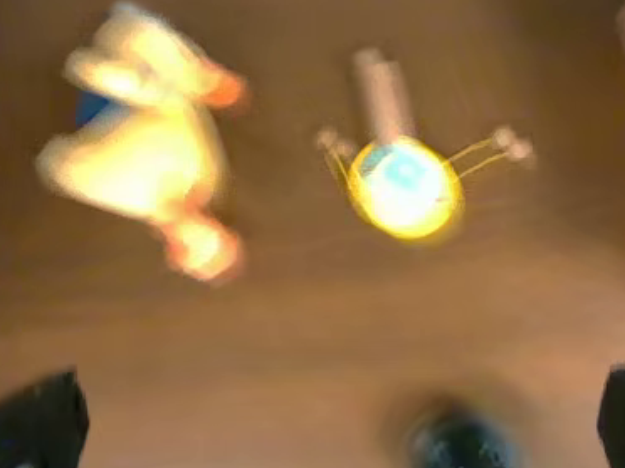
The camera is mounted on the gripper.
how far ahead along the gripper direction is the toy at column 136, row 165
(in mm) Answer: About 190 millimetres along the axis.
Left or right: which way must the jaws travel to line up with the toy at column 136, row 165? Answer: It's left for the toy at column 136, row 165.
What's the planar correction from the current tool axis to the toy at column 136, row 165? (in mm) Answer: It's 108 millimetres left and 32 millimetres down in the gripper's frame.
